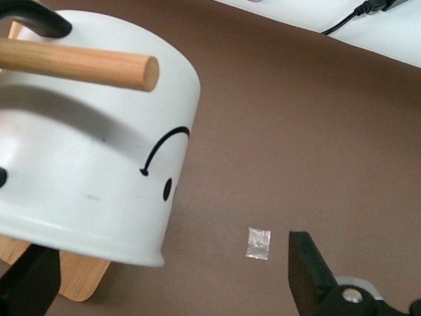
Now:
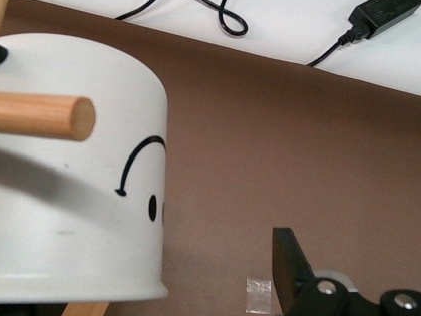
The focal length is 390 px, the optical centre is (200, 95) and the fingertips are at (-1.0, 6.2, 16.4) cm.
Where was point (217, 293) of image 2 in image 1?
[221, 238]
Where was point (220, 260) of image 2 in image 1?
[225, 209]
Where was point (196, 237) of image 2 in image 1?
[206, 187]
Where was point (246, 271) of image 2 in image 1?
[248, 221]
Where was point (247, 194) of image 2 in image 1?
[254, 152]
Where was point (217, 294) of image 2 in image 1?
[221, 239]
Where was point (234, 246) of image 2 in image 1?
[239, 198]
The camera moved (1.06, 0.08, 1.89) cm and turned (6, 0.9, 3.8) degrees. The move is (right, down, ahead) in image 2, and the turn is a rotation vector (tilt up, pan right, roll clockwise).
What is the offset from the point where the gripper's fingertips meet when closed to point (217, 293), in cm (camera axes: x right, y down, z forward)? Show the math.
Same point in image 1: (221, 238)
Lens distortion: small
Without the rotation = (221, 238) rotated by (-6, -0.9, -3.8) degrees = (227, 285)
Disparity in x = 227 - 217 = 10 px
Pixels from centre = 227 - 200 = 27 px
Depth = (focal length × move right - pixels from centre × move ahead) / disparity = (390 × 1.06 - 27 × 1.89) / 10 = (413.4 - 51.03) / 10 = 362.37 / 10 = 36.2 cm
Right of the camera = (x - centre x) × depth / focal length = (217 - 200) × 36.2 / 390 = 1.6 cm
Down from the camera = (y - centre y) × depth / focal length = (293 - 95) × 36.2 / 390 = 18.4 cm
From the fingertips = (right, down, depth) - fingertips = (1.6, 18.4, 36.2) - (-1.0, 6.2, 16.4) = (2.6, 12.2, 19.8) cm
Between the fingers? no
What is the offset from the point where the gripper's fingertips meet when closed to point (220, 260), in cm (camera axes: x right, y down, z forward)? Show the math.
Same point in image 1: (225, 209)
Lens distortion: small
Without the rotation = (225, 209) rotated by (-6, -0.9, -3.8) degrees = (229, 253)
Disparity in x = 229 - 220 = 9 px, too small to triangulate
Depth by eye ≈ 38.1 cm
Right of the camera = (x - centre x) × depth / focal length = (220 - 200) × 38.1 / 390 = 2.0 cm
Down from the camera = (y - centre y) × depth / focal length = (260 - 95) × 38.1 / 390 = 16.1 cm
From the fingertips = (right, down, depth) - fingertips = (2.0, 16.1, 38.1) - (-1.0, 6.2, 16.4) = (3.0, 9.9, 21.7) cm
Between the fingers? no
